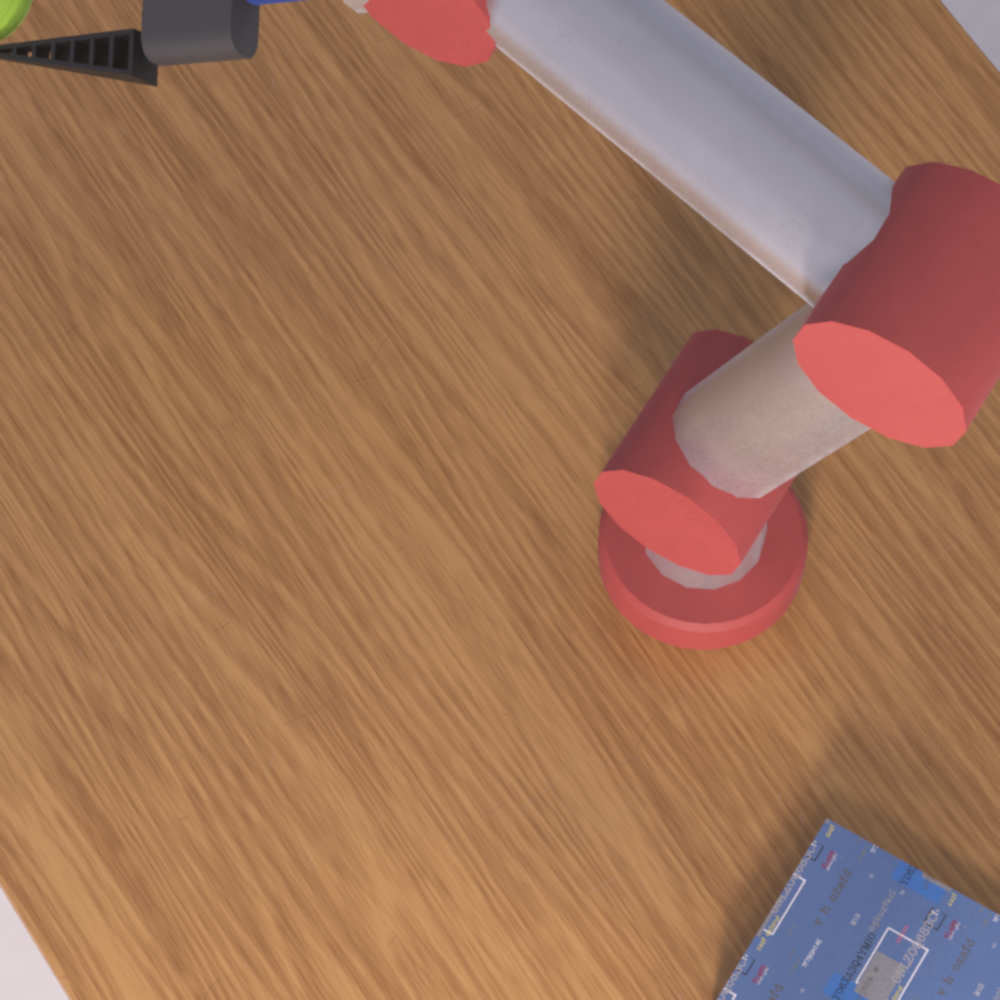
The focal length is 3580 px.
> Would you say point (205, 44) sits under 1.1 meters away from the camera? Return a boolean.
False
> From the camera, how far is point (191, 742)? Answer in m.
2.18
> What is the depth value of point (594, 977)? Answer in m.
2.12
> How far away does point (836, 845) sit from the point where this was shot? Answer in m.
2.13
